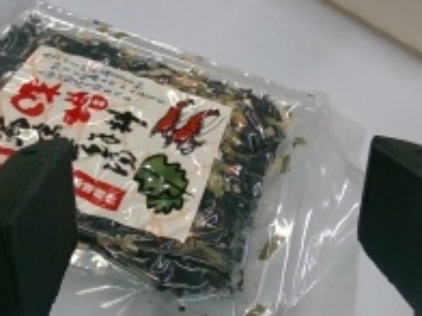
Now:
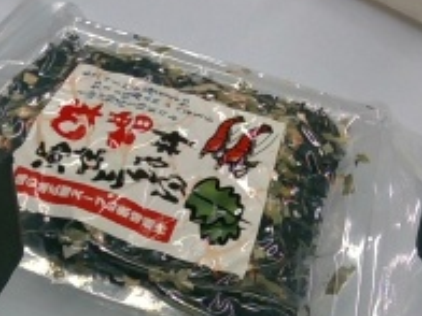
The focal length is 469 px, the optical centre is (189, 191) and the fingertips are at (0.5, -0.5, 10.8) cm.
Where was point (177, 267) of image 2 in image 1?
[123, 233]
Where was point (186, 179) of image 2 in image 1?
[136, 155]
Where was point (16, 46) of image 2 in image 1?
out of view
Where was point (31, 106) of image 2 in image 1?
out of view
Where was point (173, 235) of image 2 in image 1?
[121, 204]
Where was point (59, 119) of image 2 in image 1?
[19, 96]
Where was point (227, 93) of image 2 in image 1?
[179, 78]
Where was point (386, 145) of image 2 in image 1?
[323, 129]
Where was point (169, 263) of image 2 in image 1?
[116, 229]
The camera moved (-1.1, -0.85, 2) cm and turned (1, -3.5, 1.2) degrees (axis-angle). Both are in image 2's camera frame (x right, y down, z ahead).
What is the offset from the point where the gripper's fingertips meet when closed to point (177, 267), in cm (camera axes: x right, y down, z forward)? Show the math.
Match in image 1: (123, 233)
Lens distortion: small
With the camera's turn undone = (123, 233) rotated by (-1, 3.5, -1.2) degrees = (153, 242)
Shift in y = 242 - 267 = -25 px
Pixels from centre = 242 - 191 = 51 px
Depth = (focal length * move down - pixels from centre * move ahead) / shift = (469 * (-0.85) - 51 * 2) / (-25) = (-398.65 - 102) / (-25) = -500.65 / (-25) = 20.0 cm
Right of the camera = (x - centre x) * depth / focal length = (177 - 189) * 20.0 / 469 = -0.5 cm
Down from the camera = (y - centre y) * depth / focal length = (267 - 191) * 20.0 / 469 = 3.2 cm
Offset = (right, down, depth) - fingertips = (-0.5, 3.2, 20.0) - (0.5, -0.5, 10.8) = (-1.0, 3.7, 9.2) cm
If I closed now, would that point be between the fingertips? no
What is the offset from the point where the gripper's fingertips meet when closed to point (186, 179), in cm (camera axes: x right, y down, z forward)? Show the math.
Match in image 1: (136, 155)
Lens distortion: small
With the camera's turn undone = (136, 155) rotated by (-1, 3.5, -1.2) degrees = (164, 164)
Shift in x = 164 - 186 = -22 px
Pixels from centre = 164 - 189 = -25 px
Depth = (focal length * move right - pixels from centre * move ahead) / shift = (469 * (-1.1) - (-25) * 2) / (-22) = (-515.9 - (-50)) / (-22) = -465.9 / (-22) = 21.2 cm
Right of the camera = (x - centre x) * depth / focal length = (186 - 189) * 21.2 / 469 = -0.1 cm
Down from the camera = (y - centre y) * depth / focal length = (179 - 191) * 21.2 / 469 = -0.5 cm
Offset = (right, down, depth) - fingertips = (-0.1, -0.5, 21.2) - (0.5, -0.5, 10.8) = (-0.6, 0.0, 10.4) cm
If I closed now, would that point be between the fingertips? no
